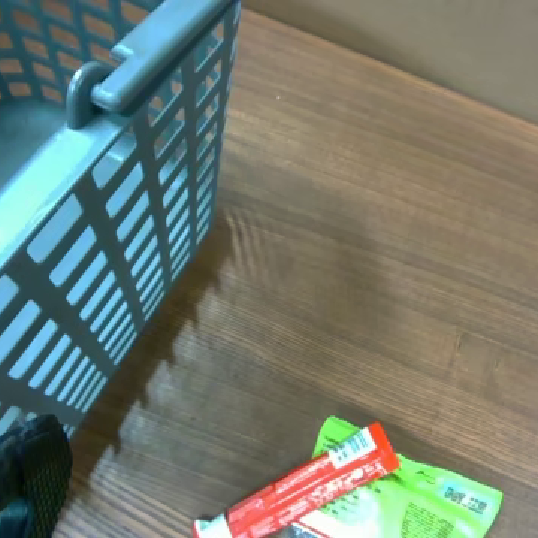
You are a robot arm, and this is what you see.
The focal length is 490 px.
Operator: Question for the scene: gripper goes 30cm ahead in its facing direction — is the red-white packet near 360,461 still beyond it?
Robot: Nope
Operator: Question for the scene: gripper goes 6.7cm ahead in its facing direction — is the pale green printed packet near 423,502 still beyond it?
Robot: Yep
Operator: Move the end effector until it points at the red-white packet near 360,461 — how far in each direction, sideways and vertical? Measure in centimetres. Round it.
Robot: Right: 3cm and down: 20cm
Operator: Relative to the hand, does the pale green printed packet near 423,502 fall on the left or right?
Robot: Right
